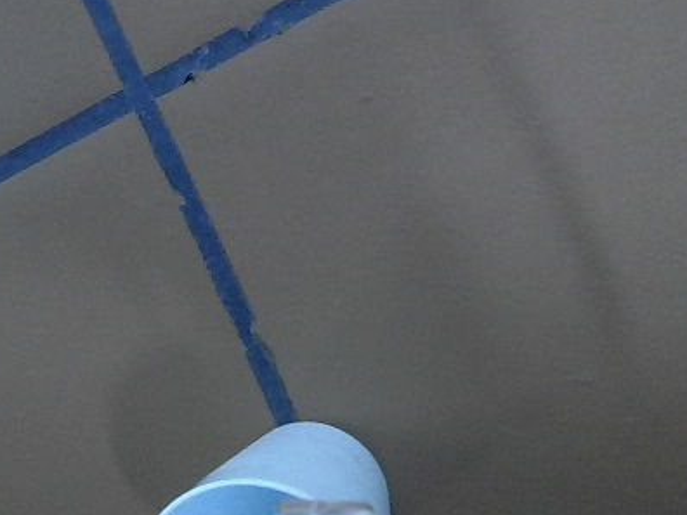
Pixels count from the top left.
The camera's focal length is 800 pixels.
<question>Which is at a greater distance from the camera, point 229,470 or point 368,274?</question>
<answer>Point 368,274</answer>
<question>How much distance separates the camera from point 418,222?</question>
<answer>29.6 centimetres</answer>
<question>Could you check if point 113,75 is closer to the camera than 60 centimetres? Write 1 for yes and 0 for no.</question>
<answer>1</answer>
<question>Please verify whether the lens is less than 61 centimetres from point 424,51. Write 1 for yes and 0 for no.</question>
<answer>1</answer>
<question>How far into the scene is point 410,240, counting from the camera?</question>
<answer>29.7 centimetres</answer>
